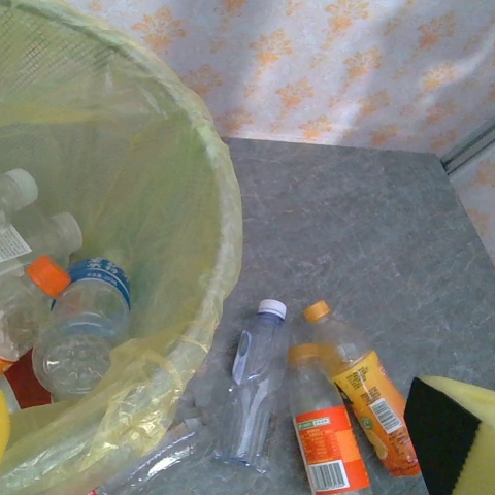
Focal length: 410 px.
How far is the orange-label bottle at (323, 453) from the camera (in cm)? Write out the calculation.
True size: about 5.6 cm
Opposite edges: (303, 459), (357, 444)
Size in the image = sqrt((357 - 303)^2 + (459 - 444)^2) = 56 px
Distance from the camera = focal length * true size / size in the image = 410 * 5.6 / 56 = 41.0 cm
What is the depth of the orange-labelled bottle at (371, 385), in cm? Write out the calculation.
True size: about 5.1 cm
Opposite edges: (348, 399), (387, 376)
Size in the image = sqrt((387 - 348)^2 + (399 - 376)^2) = 45 px
Distance from the camera = focal length * true size / size in the image = 410 * 5.1 / 45 = 46.5 cm
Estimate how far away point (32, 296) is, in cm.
30.0
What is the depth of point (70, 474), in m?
0.142
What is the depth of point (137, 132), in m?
0.263
